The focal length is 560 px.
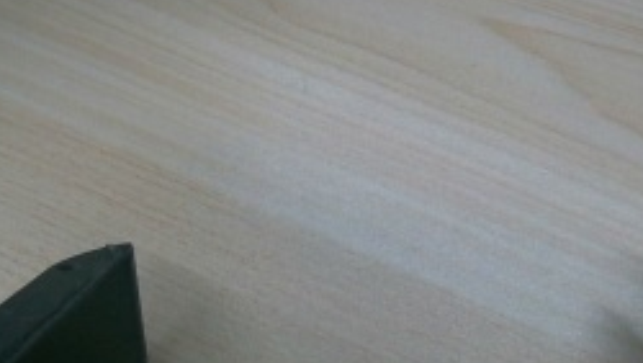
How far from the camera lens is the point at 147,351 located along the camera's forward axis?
101mm

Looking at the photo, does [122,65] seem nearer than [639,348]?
No

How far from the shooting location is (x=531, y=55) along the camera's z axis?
0.133 meters

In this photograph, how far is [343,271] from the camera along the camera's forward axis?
107 mm

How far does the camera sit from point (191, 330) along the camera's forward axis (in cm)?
10.3

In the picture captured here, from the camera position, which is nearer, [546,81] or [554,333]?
[554,333]

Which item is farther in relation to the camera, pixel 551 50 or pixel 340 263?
pixel 551 50

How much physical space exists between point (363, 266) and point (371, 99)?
4.1 centimetres

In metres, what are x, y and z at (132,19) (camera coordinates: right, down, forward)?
(-0.047, -0.040, 0.146)

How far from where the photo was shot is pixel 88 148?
12.6cm

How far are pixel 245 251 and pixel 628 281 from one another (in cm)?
7.4

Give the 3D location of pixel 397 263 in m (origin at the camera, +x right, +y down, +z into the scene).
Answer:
(0.015, 0.016, 0.107)

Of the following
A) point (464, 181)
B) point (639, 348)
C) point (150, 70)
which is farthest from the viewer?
point (150, 70)

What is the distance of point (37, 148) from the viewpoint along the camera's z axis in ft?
0.414

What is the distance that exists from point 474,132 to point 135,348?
0.082m

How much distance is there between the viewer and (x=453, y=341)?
0.099 meters

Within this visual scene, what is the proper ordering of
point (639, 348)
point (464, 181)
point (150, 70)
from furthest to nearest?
point (150, 70) → point (464, 181) → point (639, 348)

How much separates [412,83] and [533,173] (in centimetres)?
3.4

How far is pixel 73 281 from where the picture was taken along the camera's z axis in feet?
0.226

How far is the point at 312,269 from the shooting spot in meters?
0.108

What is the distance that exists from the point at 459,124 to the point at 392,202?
25 millimetres

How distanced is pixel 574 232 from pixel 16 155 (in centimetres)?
11.9

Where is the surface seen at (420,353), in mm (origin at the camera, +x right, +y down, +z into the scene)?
(18, 31, 98)
